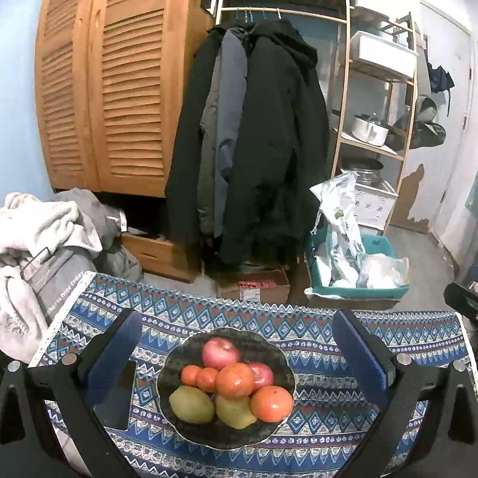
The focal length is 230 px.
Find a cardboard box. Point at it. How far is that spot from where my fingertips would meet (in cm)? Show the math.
Where the fingertips would meet: pixel (235, 303), depth ≈ 13.1 cm
Cardboard box: pixel (238, 287), depth ≈ 89.4 cm
Forward = object depth − fingertip depth = 89.4 − 13.1 = 76.3 cm
Right of the fingertips ≈ 1.0 cm
Down from the fingertips ≈ 13.9 cm
Distance = √(forward² + right² + down²) = √(76.3² + 1.0² + 13.9²) = 77.6 cm
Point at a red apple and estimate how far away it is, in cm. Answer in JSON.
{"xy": [219, 353], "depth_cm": 37.5}
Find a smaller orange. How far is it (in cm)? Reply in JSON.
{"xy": [207, 377], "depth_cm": 33.4}
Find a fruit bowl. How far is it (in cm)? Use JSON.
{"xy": [215, 434], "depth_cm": 29.6}
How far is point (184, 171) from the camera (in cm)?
62.4
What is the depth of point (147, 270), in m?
1.03
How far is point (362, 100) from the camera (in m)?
0.79
